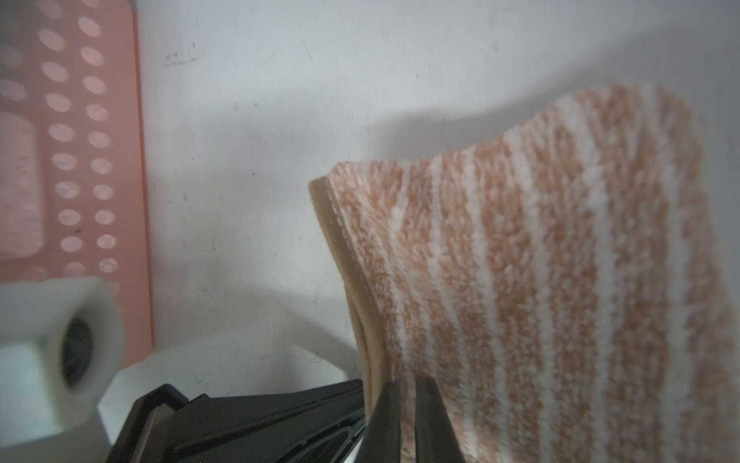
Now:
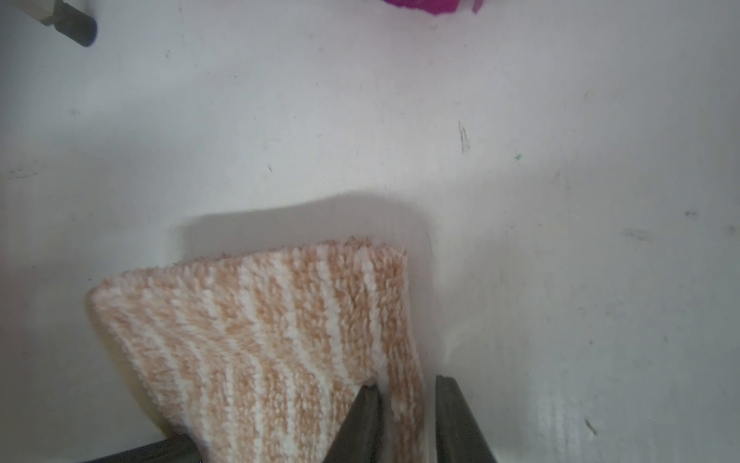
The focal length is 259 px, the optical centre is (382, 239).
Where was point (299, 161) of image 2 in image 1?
[571, 33]
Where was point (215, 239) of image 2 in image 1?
[425, 133]
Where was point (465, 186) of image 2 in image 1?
out of view
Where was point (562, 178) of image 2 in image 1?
out of view
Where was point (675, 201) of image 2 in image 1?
out of view
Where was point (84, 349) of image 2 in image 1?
[254, 241]
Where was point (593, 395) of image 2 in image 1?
out of view
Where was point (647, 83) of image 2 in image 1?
out of view
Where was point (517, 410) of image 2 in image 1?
out of view
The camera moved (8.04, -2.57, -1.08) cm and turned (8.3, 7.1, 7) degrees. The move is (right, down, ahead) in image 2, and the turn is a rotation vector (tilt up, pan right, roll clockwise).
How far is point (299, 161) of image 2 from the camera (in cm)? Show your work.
Match in image 1: (571, 33)
Lens distortion: small, but non-square pixels can throw off triangulation
Depth ≈ 11.3 cm
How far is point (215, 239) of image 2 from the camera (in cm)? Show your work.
Match in image 1: (425, 133)
Lens distortion: small, but non-square pixels can throw off triangulation
Depth ≈ 12.4 cm
